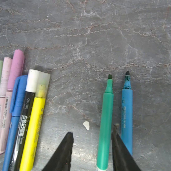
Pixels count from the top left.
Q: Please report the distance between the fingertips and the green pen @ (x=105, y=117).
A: Approx. 2.2 inches.
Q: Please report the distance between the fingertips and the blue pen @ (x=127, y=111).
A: Approx. 2.8 inches.
